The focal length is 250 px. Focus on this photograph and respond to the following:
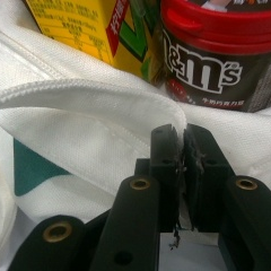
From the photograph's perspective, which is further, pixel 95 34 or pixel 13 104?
pixel 95 34

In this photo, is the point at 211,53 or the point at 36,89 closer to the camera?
the point at 36,89

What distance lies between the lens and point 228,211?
0.220ft

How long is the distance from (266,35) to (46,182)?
0.100m

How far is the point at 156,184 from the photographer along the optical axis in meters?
0.068

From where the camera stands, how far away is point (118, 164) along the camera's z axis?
93mm

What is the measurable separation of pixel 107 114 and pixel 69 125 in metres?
0.015

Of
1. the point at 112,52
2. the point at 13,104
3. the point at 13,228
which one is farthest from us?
the point at 13,228

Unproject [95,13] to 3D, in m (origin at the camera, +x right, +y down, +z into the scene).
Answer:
(-0.015, -0.047, 0.095)

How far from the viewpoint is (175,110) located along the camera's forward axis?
0.295ft

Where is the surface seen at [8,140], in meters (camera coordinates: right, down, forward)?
(-0.064, 0.003, 0.129)

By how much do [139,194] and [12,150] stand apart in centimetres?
8.8

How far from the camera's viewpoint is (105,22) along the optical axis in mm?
97

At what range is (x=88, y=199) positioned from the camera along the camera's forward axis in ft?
0.323

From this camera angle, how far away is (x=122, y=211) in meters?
0.059

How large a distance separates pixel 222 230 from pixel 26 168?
0.274ft

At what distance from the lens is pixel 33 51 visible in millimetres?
94

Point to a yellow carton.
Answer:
(86, 27)
